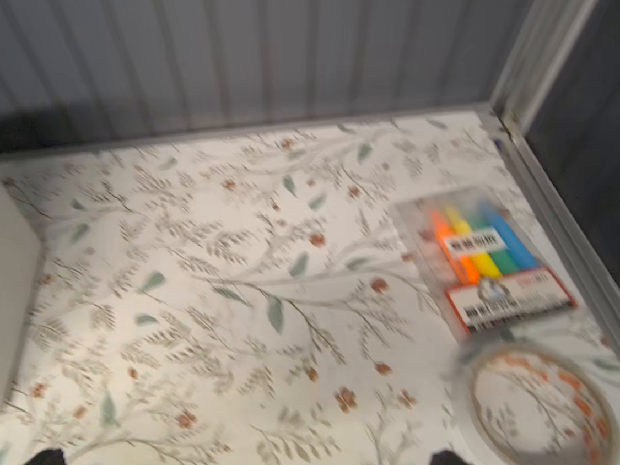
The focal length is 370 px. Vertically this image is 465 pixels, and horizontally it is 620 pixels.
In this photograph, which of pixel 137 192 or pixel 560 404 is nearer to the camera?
pixel 560 404

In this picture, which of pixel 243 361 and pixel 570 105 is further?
pixel 570 105

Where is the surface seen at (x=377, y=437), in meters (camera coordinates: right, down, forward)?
(0.047, 0.141, 0.275)

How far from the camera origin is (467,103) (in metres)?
0.552

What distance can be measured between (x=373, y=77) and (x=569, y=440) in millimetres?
402

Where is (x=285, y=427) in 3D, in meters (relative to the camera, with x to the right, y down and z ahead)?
(-0.020, 0.139, 0.274)

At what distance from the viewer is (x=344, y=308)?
33.7 cm

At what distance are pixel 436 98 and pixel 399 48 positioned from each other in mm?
93

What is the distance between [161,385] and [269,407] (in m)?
0.093

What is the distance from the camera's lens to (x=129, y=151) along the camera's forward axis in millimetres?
467

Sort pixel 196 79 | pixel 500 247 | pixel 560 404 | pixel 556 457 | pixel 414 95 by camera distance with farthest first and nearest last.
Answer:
pixel 414 95, pixel 196 79, pixel 500 247, pixel 560 404, pixel 556 457

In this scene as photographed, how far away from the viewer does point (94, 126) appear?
0.494m

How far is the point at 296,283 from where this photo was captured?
1.147ft

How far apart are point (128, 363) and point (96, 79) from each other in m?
0.346

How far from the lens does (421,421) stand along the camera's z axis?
0.931 feet

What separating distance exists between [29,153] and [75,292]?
0.881 feet

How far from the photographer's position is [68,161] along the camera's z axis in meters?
0.457

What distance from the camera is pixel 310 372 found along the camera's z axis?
0.300 meters

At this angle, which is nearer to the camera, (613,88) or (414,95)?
(613,88)

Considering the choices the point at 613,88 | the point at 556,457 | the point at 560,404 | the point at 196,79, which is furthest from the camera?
the point at 196,79

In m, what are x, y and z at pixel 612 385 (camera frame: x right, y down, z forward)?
(0.218, 0.107, 0.309)

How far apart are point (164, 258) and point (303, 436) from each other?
0.210 metres

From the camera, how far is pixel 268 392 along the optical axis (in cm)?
28.9
